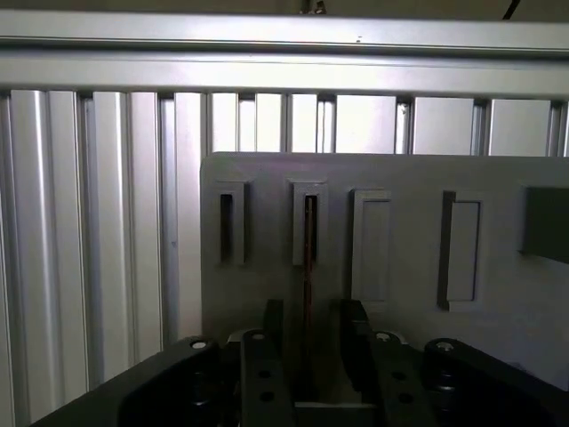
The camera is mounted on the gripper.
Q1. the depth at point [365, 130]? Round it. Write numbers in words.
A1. Seventeen centimetres.

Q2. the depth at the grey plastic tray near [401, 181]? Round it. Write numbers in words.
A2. Seventeen centimetres.

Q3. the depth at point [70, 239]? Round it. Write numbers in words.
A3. Eighteen centimetres.

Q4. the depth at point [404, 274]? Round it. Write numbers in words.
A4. Seventeen centimetres.

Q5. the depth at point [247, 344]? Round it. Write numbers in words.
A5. Eleven centimetres.

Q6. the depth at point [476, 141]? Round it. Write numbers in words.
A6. Eighteen centimetres.

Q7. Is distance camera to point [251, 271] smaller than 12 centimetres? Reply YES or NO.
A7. NO.

